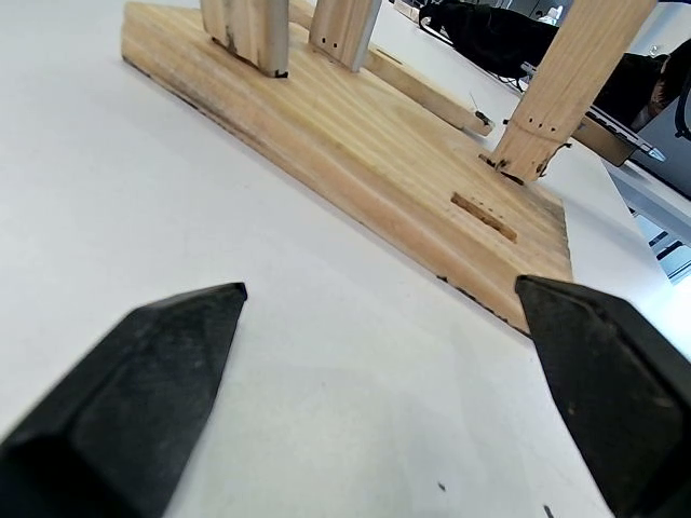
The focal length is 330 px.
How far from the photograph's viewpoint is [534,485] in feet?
0.35

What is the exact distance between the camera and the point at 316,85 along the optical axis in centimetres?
20.1

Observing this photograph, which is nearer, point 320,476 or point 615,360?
point 615,360

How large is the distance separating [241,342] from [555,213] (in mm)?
252

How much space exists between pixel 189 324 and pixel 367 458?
62mm

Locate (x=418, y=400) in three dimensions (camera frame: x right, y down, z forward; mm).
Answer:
(20, 43, 113)

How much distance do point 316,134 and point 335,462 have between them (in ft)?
0.46

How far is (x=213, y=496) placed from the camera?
0.07 metres

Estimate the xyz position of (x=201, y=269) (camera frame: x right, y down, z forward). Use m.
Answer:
(-0.055, -0.002, 0.113)

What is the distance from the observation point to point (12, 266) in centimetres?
9.0

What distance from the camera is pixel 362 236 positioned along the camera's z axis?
6.55 inches

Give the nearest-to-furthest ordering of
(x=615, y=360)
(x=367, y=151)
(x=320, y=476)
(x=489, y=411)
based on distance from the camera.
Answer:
(x=615, y=360), (x=320, y=476), (x=489, y=411), (x=367, y=151)

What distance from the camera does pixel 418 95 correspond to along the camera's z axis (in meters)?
0.33

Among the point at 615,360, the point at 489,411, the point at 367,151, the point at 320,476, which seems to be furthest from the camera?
the point at 367,151

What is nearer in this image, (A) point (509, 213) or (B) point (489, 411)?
(B) point (489, 411)

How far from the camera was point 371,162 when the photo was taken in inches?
6.30

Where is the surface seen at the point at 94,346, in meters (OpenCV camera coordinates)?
(-0.046, 0.012, 0.056)

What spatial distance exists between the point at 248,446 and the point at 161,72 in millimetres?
195

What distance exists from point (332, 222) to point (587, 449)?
12.9 centimetres

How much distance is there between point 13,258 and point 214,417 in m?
0.07

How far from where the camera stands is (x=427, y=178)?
0.18m

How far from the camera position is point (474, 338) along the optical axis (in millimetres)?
150
